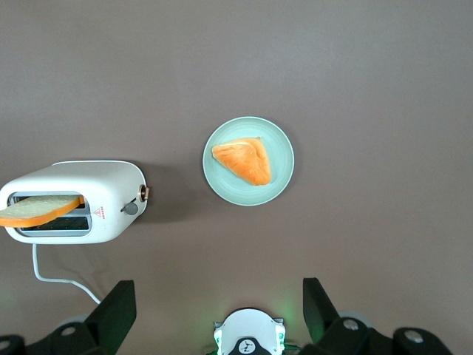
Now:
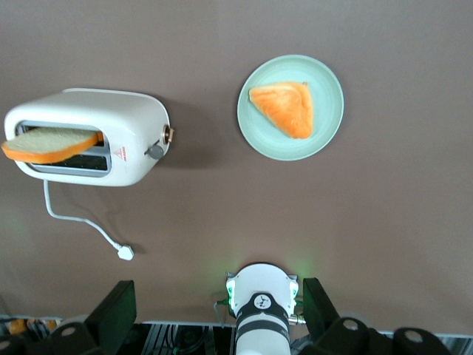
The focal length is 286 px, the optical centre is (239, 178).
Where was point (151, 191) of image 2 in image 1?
[133, 247]
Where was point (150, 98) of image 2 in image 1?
[127, 163]
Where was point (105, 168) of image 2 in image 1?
[86, 227]
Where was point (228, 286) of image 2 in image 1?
[216, 337]
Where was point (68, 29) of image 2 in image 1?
[56, 114]
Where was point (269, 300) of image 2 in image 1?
[253, 344]
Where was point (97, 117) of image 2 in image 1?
[79, 183]
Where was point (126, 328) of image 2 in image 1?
on the gripper
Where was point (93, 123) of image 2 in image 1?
[75, 188]
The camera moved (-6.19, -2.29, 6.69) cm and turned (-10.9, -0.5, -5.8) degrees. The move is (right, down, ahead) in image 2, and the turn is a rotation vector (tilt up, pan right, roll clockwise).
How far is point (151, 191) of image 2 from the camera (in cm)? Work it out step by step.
Match in image 1: (133, 247)
Lens distortion: small
Without the rotation = (133, 247) rotated by (10.9, 0.5, 5.8) degrees = (135, 181)
Shift in x = 135 - 151 = -16 px
Pixels from centre = 135 - 239 = -104 px
Depth = (focal length × move right - pixels from centre × move ahead) / shift = (286 × (-6.19) - (-104) × 6.69) / (-16) = (-1770.34 - (-695.76)) / (-16) = -1074.58 / (-16) = 67.2 cm
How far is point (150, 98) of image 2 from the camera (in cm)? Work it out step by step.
Match in image 1: (127, 163)
Lens distortion: small
Without the rotation = (127, 163) rotated by (10.9, 0.5, 5.8) degrees = (131, 96)
Shift in x = 131 - 150 = -19 px
Pixels from centre = 131 - 239 = -108 px
Depth = (focal length × move right - pixels from centre × move ahead) / shift = (286 × (-6.19) - (-108) × 6.69) / (-19) = (-1770.34 - (-722.52)) / (-19) = -1047.82 / (-19) = 55.1 cm
